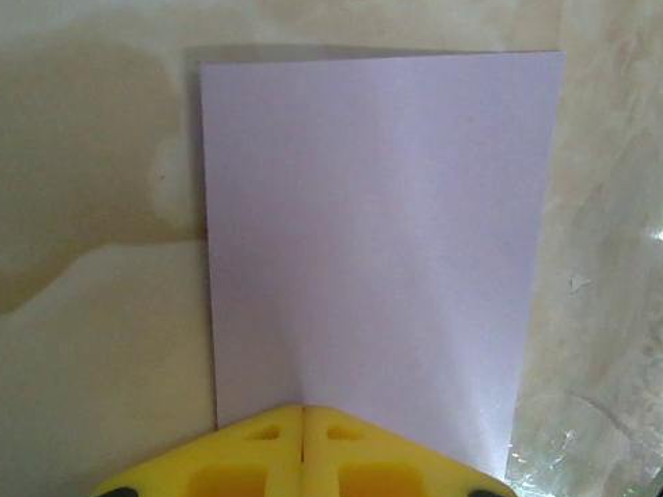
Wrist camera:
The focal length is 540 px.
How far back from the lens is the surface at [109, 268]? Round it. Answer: I'd estimate 0.06m.
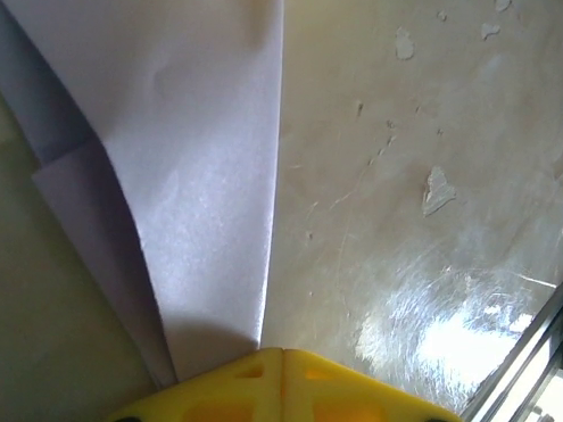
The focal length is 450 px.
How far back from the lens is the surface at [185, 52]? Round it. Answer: I'd estimate 0.06m.
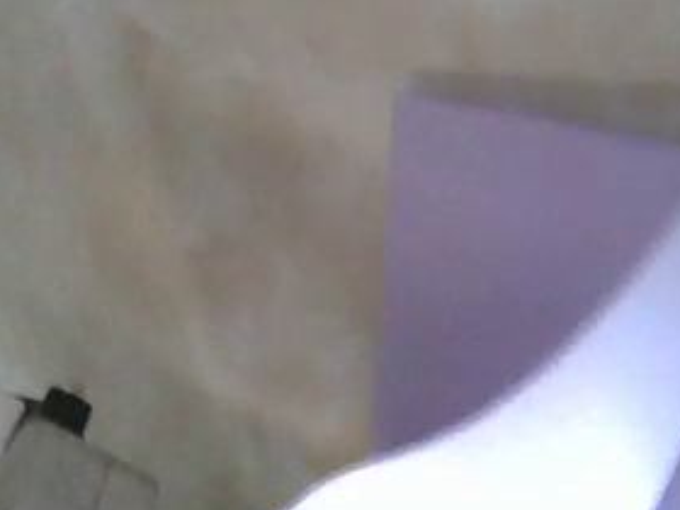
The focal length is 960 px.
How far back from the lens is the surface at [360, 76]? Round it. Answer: I'd estimate 0.16m.
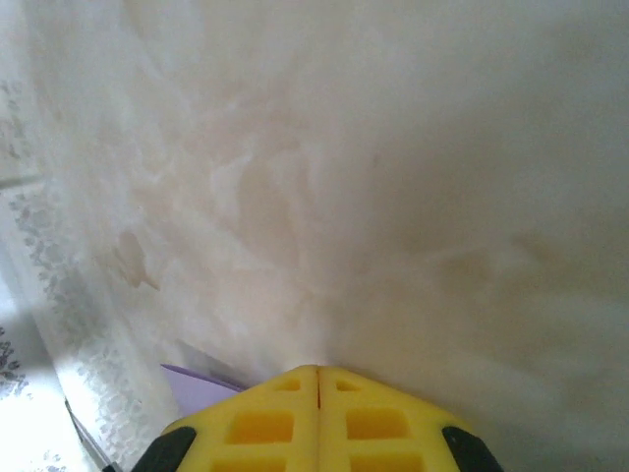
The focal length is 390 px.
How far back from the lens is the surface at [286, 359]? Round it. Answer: I'd estimate 0.11m.
